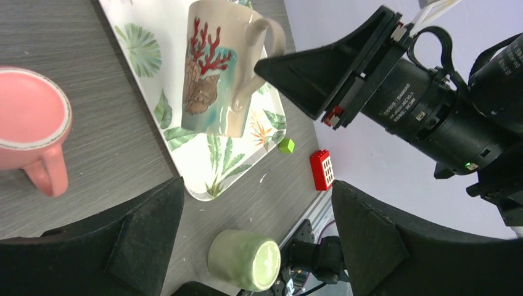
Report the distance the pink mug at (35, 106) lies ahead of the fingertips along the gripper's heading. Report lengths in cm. 6.1 centimeters.
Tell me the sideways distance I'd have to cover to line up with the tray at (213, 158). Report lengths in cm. Left: 7.8 centimeters.
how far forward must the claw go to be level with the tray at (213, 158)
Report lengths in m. 0.193 meters.
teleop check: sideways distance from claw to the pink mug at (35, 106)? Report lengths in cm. Left: 15.8 centimeters.
